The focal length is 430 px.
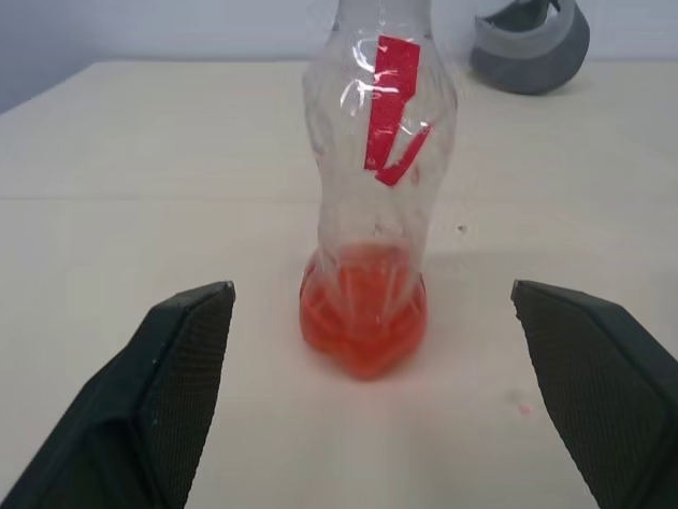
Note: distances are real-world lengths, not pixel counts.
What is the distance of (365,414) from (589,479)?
0.101 meters

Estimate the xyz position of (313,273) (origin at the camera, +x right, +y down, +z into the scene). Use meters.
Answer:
(-0.012, 0.009, 0.193)

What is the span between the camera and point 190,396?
73 mm

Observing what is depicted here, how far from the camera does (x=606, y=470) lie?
6.8cm

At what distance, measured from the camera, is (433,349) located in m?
0.190

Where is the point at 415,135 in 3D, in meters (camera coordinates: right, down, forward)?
(0.024, -0.038, 0.136)

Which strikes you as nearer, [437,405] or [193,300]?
[193,300]

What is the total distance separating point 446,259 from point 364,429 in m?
0.113

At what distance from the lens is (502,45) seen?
458 millimetres

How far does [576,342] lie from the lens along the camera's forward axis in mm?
77

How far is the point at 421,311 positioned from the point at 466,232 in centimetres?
9.6

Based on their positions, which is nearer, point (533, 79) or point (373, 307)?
point (373, 307)

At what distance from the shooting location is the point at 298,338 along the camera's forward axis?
19.8 centimetres

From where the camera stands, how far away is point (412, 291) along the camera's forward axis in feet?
0.582

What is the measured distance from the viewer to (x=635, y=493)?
0.063m

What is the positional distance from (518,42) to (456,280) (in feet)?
1.141

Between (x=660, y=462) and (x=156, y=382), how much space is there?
0.074 m

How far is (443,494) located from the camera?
136mm

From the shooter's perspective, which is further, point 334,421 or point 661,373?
point 334,421

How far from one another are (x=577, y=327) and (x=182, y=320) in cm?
7.1

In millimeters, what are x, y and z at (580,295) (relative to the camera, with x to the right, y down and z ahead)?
(48, 8, 83)

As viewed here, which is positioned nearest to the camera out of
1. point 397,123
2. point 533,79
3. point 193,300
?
point 193,300

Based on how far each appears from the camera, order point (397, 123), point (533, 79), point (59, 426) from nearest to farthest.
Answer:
1. point (59, 426)
2. point (397, 123)
3. point (533, 79)
